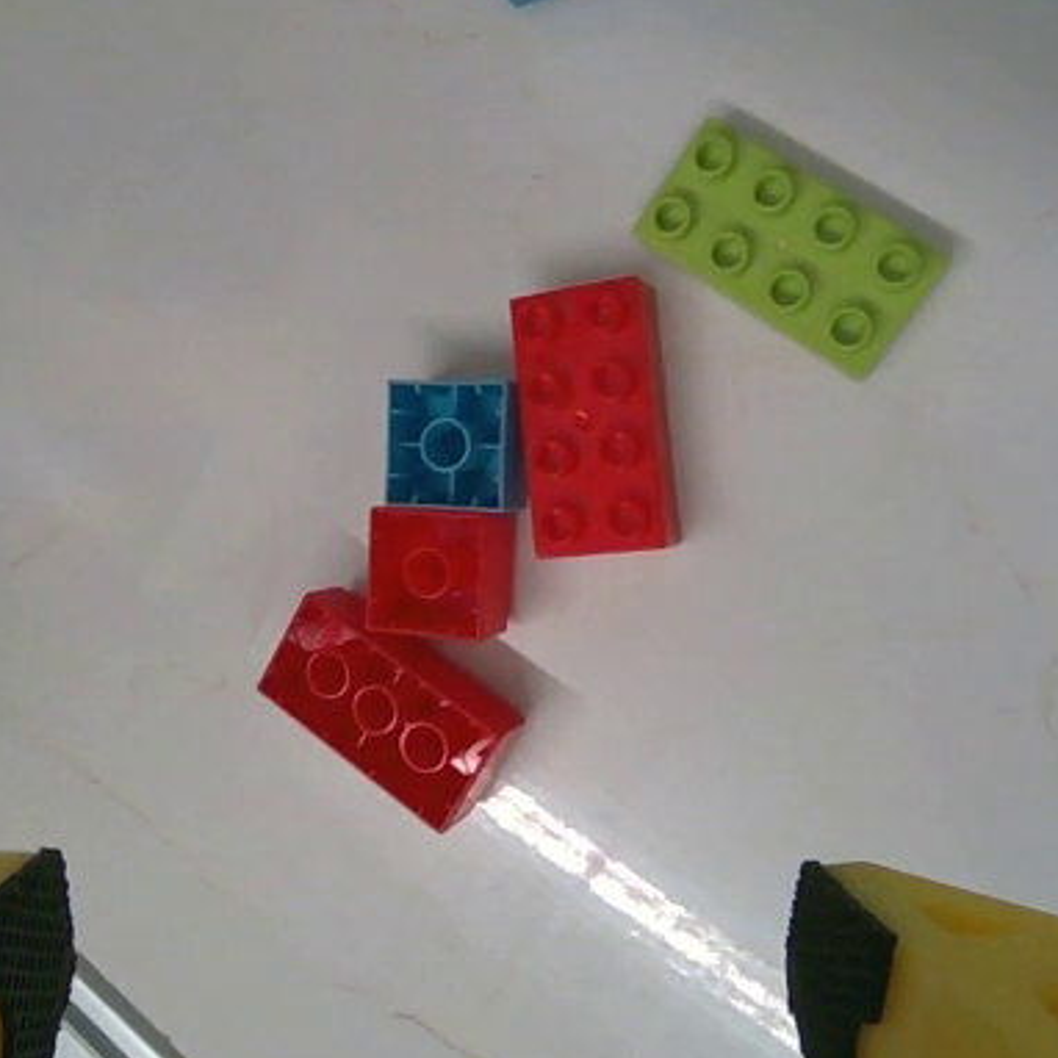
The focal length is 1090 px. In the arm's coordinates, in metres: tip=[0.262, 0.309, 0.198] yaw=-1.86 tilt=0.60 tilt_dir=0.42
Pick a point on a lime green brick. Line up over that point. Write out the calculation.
Lime green brick: at (738, 214)
Where the gripper would land: (737, 644)
Offset right in the image ≈ 0.002 m
Offset up in the image ≈ 0.100 m
Image right, in the arm's axes = (cos(yaw), sin(yaw)) = (cos(-1.86), sin(-1.86)) = (-0.285, -0.958)
Image up, in the arm's axes = (-sin(yaw), cos(yaw)) = (0.958, -0.285)
Move = offset right · image right + offset up · image up = 0.002 · (-0.285, -0.958) + 0.100 · (0.958, -0.285) = (0.095, -0.030) m
Target = tip + move = (0.262, 0.309) + (0.095, -0.030) = (0.357, 0.279) m
Length of the move = √(0.095² + (-0.030)²) = 0.100 m
Lined up already (within 0.02 m)? 0.100 ≥ 0.02, so no
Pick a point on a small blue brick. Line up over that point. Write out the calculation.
Small blue brick: at (455, 427)
Where the gripper would land: (737, 644)
Offset right in the image ≈ -0.065 m
Offset up in the image ≈ 0.051 m
Image right, in the arm's axes = (cos(yaw), sin(yaw)) = (cos(-1.86), sin(-1.86)) = (-0.285, -0.958)
Image up, in the arm's axes = (-sin(yaw), cos(yaw)) = (0.958, -0.285)
Move = offset right · image right + offset up · image up = -0.065 · (-0.285, -0.958) + 0.051 · (0.958, -0.285) = (0.067, 0.048) m
Target = tip + move = (0.262, 0.309) + (0.067, 0.048) = (0.329, 0.357) m
Length of the move = √(0.067² + 0.048²) = 0.082 m
Lined up already (within 0.02 m)? 0.082 ≥ 0.02, so no
